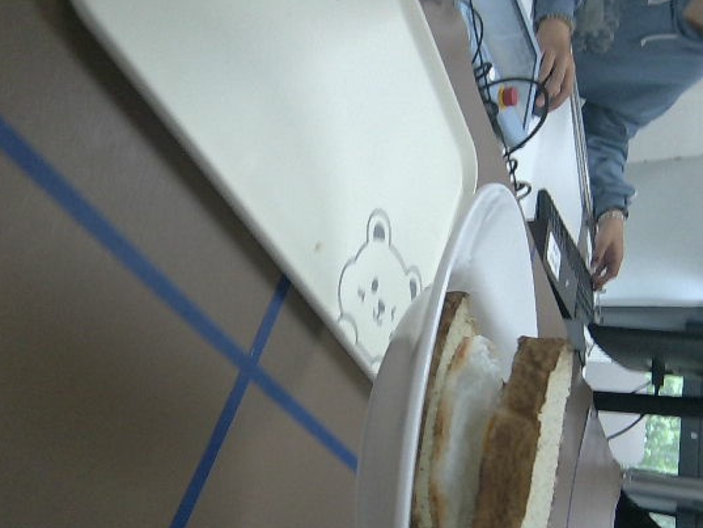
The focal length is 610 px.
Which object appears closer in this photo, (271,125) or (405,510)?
(405,510)

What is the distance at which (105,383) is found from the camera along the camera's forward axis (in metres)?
0.27

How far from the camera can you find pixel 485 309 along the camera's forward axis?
0.27 m

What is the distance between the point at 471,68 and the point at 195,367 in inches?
18.60

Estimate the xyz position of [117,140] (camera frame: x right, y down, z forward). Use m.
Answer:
(-0.107, -0.056, 0.280)

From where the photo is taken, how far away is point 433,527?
17.0 cm

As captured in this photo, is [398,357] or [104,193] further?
[104,193]

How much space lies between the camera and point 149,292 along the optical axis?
294mm

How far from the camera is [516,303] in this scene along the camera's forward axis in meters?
0.29

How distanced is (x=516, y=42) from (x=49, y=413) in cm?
97.4

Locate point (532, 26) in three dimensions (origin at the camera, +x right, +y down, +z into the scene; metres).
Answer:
(0.320, -0.420, 1.097)

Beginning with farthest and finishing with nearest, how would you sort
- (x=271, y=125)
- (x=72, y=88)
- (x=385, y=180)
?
(x=385, y=180), (x=271, y=125), (x=72, y=88)

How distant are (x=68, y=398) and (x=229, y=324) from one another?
0.331ft

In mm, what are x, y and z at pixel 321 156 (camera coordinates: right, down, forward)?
(-20, -73, 415)

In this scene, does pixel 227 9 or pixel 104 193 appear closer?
pixel 104 193

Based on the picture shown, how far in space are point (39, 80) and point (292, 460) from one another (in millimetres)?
258

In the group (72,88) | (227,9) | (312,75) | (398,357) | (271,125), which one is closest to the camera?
(398,357)

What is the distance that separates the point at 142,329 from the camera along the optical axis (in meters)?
0.29

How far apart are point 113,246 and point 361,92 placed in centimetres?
24.9

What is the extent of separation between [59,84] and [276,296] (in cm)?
17.0

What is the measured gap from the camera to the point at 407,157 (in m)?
0.53

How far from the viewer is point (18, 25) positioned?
0.24 m

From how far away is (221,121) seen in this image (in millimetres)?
336
